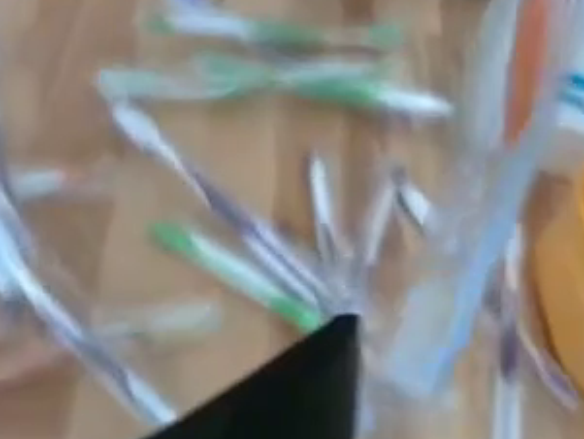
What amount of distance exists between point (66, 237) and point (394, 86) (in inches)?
9.54

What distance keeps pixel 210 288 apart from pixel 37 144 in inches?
4.80

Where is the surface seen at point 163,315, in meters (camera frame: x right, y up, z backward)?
(-0.061, -0.048, -0.332)

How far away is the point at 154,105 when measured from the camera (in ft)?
1.324

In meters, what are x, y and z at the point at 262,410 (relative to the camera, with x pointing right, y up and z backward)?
(-0.003, -0.021, -0.071)

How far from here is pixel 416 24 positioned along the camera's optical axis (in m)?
0.513

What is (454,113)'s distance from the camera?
0.468 metres

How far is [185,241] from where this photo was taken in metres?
0.357

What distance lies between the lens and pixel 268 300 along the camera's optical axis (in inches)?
13.56

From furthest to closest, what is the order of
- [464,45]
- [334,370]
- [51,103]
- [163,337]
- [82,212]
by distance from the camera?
[464,45]
[51,103]
[82,212]
[163,337]
[334,370]

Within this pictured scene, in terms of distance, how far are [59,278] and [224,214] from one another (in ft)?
0.290

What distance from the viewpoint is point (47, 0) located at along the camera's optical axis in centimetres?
43.2

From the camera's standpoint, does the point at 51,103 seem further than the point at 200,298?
Yes

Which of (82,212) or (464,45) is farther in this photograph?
(464,45)

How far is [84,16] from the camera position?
1.417 ft

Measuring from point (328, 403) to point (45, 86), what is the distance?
0.354m

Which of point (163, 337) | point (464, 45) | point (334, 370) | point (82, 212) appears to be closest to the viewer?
point (334, 370)

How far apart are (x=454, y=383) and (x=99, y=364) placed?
18.5cm

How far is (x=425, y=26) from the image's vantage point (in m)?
0.515

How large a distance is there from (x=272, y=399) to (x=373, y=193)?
1.112 ft

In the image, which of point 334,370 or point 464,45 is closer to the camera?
point 334,370

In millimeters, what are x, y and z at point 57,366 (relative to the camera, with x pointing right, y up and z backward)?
(-104, -67, -311)

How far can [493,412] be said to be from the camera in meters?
0.345
